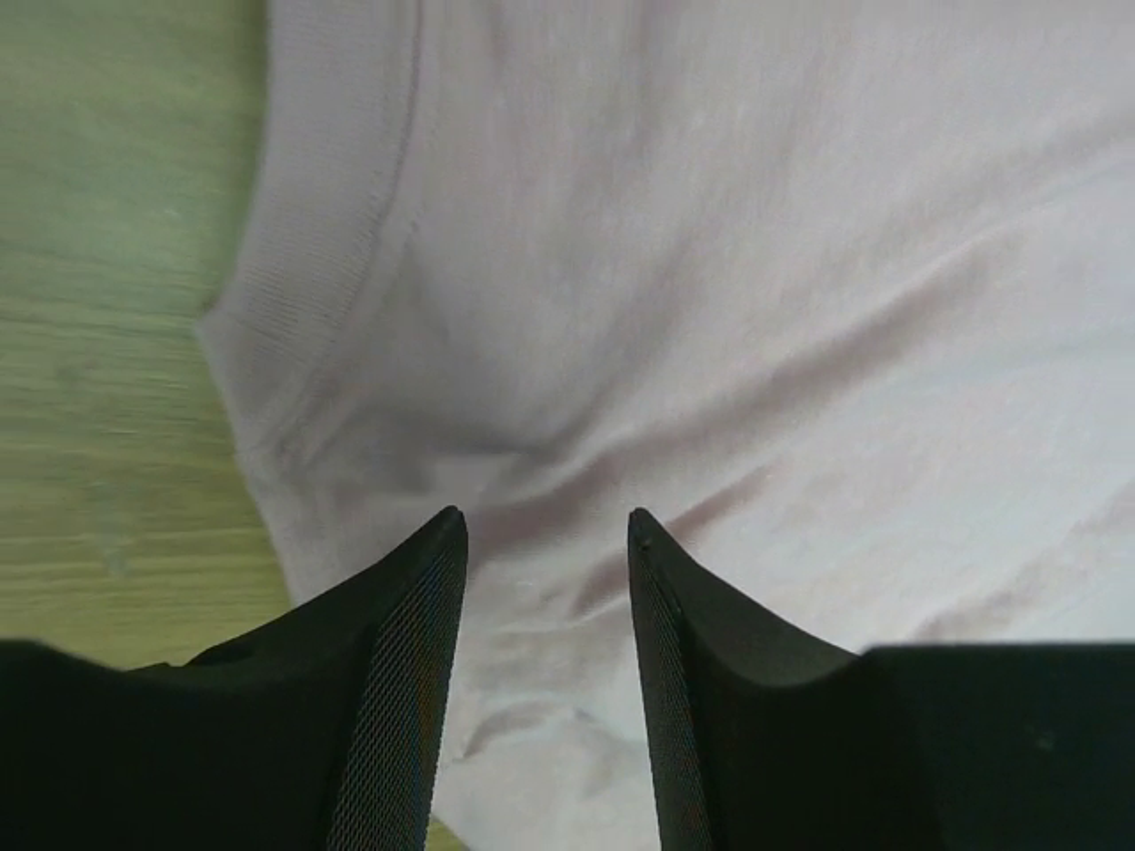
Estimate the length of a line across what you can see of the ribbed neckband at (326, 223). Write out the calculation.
True size ≈ 2.2 cm
Endpoints: (252, 207), (380, 236)
Apparent size = √((380 − 252)² + (236 − 207)²) = 131 px
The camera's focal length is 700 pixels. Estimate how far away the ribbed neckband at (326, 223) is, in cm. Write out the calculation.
Depth = focal length × true size ÷ apparent size = 700 × 2.2 ÷ 131 = 11.8 cm
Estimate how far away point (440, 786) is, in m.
0.22
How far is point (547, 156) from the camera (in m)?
0.13
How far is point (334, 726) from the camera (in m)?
0.07
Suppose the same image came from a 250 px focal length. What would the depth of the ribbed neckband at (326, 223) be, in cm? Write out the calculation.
Depth = focal length × true size ÷ apparent size = 250 × 2.2 ÷ 131 = 4.2 cm
